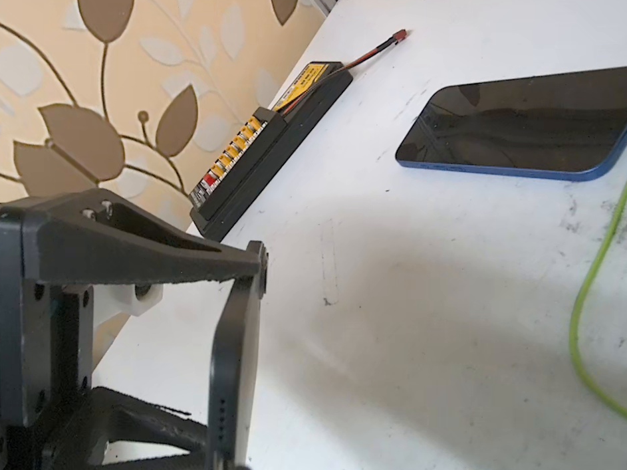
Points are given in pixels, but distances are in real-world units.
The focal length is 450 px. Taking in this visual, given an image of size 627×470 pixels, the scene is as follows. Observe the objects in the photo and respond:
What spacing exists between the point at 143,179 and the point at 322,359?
466 mm

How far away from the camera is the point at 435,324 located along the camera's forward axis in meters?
0.286

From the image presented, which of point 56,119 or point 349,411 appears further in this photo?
point 56,119

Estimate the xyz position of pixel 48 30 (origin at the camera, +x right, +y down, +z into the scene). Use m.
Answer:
(-0.362, -0.265, 0.552)

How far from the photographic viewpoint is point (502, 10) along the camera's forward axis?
17.24 inches

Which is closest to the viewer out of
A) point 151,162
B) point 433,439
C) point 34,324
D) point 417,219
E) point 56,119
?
point 34,324

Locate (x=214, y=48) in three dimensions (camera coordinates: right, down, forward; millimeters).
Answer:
(-162, -282, 710)

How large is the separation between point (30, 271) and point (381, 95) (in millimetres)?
419

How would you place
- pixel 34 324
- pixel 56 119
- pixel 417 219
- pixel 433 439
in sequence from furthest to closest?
pixel 56 119 > pixel 417 219 > pixel 433 439 > pixel 34 324

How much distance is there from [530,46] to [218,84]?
18.49 inches

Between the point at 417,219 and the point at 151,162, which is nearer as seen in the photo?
the point at 417,219

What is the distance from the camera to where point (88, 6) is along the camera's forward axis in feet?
1.909

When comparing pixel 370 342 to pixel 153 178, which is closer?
pixel 370 342

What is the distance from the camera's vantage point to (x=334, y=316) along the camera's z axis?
341 mm

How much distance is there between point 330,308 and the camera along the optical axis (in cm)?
34.7

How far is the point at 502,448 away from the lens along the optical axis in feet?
0.747

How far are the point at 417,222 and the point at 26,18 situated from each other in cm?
55.7

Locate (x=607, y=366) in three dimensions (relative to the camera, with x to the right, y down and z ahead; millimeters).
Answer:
(120, 53, 226)

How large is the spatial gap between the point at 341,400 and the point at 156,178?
19.75 inches

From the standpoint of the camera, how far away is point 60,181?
23.12 inches

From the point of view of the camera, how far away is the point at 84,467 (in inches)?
6.14

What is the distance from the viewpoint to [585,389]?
0.224 meters

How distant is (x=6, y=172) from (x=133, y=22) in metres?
0.277
